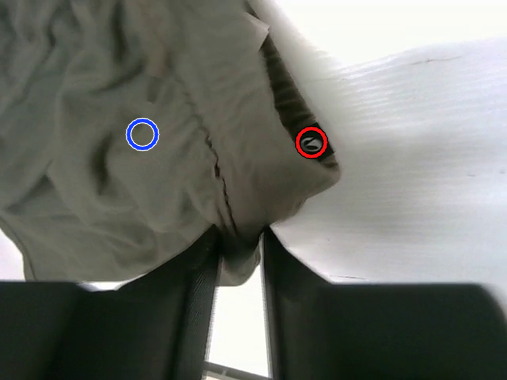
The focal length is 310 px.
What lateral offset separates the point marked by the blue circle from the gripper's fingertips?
From here, 2.5 in to the left.
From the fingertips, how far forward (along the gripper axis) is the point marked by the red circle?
1.5 in.
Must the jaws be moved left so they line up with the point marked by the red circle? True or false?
False.
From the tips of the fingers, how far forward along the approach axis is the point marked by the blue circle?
Still 2.6 in.
